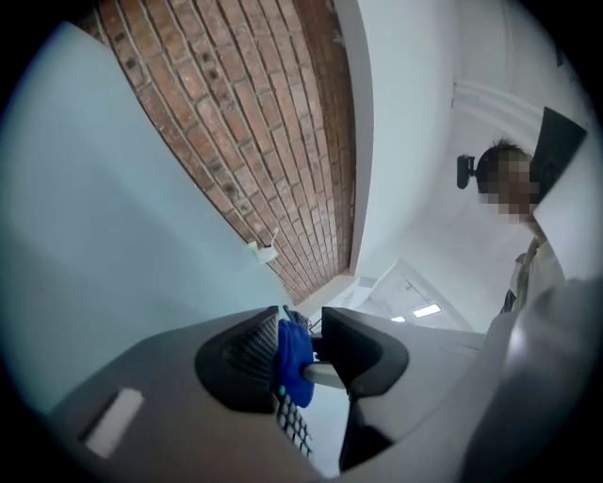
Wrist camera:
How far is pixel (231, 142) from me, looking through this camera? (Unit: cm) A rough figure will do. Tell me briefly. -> Looking through the camera, pixel (231, 142) is about 37cm away.
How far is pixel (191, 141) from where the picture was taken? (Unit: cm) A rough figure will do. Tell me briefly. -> From where the picture was taken, pixel (191, 141) is about 30cm away.
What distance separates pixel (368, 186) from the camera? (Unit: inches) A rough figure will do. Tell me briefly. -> The depth of pixel (368, 186) is 27in.
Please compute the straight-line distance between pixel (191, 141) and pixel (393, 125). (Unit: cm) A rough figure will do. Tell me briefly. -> Pixel (191, 141) and pixel (393, 125) are 79cm apart.
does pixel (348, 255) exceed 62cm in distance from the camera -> yep
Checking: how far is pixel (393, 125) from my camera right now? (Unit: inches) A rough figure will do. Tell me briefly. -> Pixel (393, 125) appears at a camera distance of 19in.
